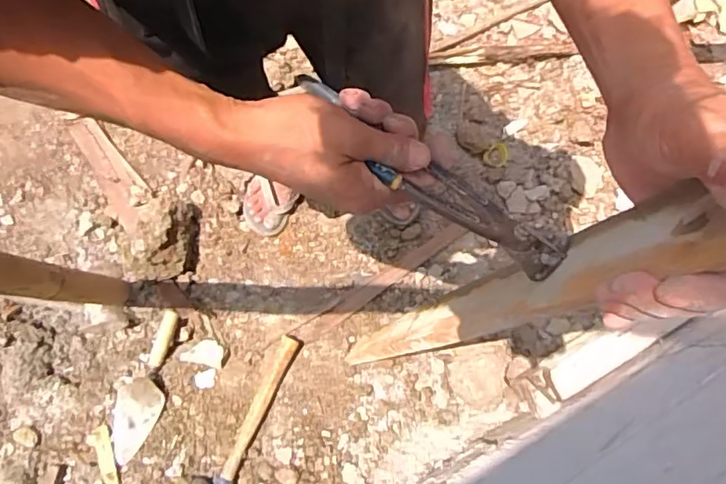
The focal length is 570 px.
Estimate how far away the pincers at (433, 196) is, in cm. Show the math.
Edges: (298, 86), (566, 258)
Physical span ≈ 21.3 cm
Span in the image = √((566 − 298)² + (258 − 86)²) = 318 px
Distance from the camera = focal length × physical span ÷ span in the image = 570 × 21.3 ÷ 318 = 38.2 cm
